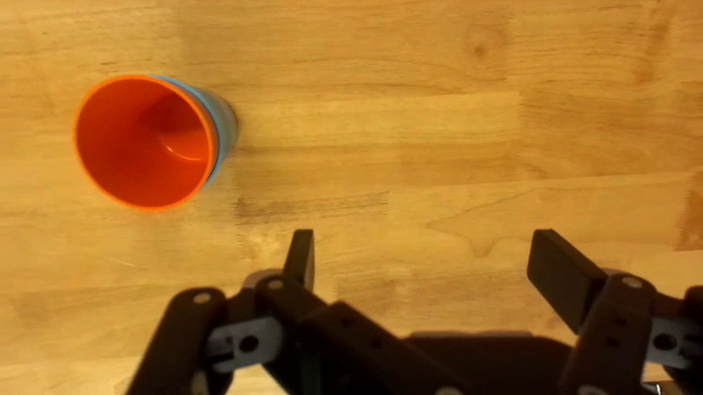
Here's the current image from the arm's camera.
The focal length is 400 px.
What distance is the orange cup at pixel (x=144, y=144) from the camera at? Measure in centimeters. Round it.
29 centimeters, roughly.

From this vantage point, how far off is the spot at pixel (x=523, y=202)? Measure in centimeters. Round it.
About 35 centimeters.

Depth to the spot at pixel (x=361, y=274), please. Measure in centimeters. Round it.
It's 37 centimeters away.

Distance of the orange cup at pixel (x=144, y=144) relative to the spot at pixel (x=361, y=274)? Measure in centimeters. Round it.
About 21 centimeters apart.

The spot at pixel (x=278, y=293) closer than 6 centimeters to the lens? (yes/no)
No

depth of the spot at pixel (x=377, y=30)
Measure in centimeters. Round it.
31 centimeters or so.

